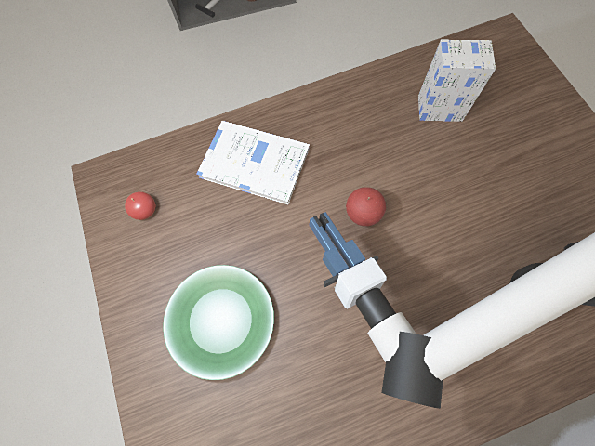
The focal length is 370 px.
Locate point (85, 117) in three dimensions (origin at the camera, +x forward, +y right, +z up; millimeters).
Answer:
(1743, -1002, 500)

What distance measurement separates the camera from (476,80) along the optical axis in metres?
0.734

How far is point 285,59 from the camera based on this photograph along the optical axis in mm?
1811

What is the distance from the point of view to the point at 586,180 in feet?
2.620

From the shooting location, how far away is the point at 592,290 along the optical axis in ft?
1.341

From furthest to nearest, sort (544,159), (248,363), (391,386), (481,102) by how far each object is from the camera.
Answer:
(481,102), (544,159), (248,363), (391,386)

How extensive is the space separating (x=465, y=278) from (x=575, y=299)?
326 millimetres

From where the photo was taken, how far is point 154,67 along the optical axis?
1828 mm

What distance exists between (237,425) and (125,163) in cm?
61.7

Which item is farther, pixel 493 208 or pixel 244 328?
pixel 493 208

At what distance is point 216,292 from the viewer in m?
0.747

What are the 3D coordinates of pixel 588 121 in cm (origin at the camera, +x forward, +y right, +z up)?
(84.8, 67.2, 23.5)

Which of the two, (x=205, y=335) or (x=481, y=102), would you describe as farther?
(x=481, y=102)

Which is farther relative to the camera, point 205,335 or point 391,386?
point 205,335

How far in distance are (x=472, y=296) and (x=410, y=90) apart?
1.656 feet

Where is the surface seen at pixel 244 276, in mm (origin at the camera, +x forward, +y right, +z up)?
(741, -106, -108)

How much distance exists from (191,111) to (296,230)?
1.190 meters

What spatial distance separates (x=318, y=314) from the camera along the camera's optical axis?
28.62 inches

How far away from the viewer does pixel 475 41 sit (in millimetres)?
726

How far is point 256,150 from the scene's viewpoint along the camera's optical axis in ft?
2.751

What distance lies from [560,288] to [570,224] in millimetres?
449

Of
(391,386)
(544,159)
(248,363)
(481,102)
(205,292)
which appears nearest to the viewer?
(391,386)

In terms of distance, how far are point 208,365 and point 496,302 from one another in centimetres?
50.6
